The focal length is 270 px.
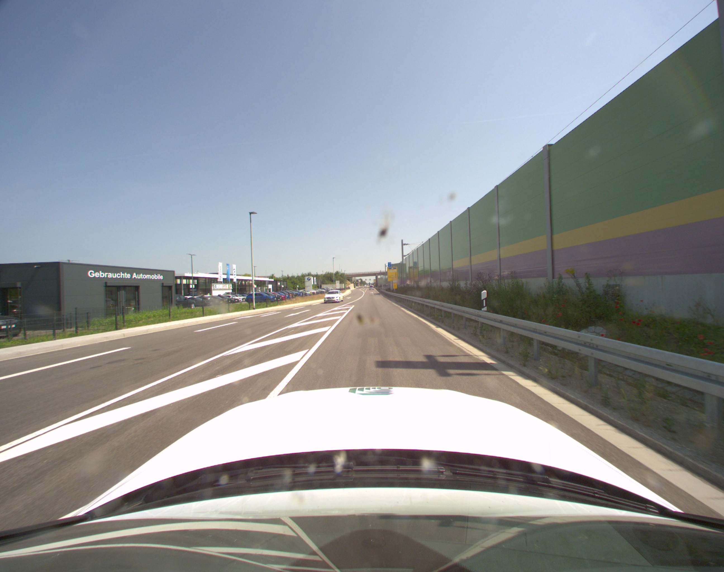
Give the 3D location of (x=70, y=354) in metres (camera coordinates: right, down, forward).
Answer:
(-8.38, 1.97, 7.66)

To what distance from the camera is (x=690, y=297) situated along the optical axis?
5375 millimetres

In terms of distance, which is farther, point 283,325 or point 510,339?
point 283,325

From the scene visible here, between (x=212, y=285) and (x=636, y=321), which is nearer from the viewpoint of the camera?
(x=636, y=321)

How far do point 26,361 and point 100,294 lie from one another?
15318 millimetres

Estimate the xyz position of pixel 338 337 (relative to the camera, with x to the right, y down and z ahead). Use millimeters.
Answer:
(-865, 1569, 8063)

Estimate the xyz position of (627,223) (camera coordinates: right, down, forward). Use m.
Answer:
(6.41, -1.49, 6.67)

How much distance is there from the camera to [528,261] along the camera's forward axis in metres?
10.8

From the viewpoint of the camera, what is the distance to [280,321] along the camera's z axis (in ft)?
44.2

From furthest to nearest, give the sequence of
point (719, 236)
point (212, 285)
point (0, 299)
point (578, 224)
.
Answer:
point (212, 285) > point (0, 299) > point (578, 224) > point (719, 236)

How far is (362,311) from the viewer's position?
676 inches

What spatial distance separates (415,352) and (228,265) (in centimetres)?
5917

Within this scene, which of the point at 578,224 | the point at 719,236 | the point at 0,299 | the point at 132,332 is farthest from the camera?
the point at 0,299

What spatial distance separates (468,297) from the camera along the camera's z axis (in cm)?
1351

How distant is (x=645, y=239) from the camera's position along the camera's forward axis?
6238 mm

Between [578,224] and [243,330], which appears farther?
[243,330]

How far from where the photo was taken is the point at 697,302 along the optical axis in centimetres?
518

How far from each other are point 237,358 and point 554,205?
1073 cm

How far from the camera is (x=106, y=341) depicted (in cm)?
1041

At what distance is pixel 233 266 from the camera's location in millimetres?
58623

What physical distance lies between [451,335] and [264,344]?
18.2 ft

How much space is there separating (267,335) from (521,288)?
9.00m

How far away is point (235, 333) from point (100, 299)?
16499 mm
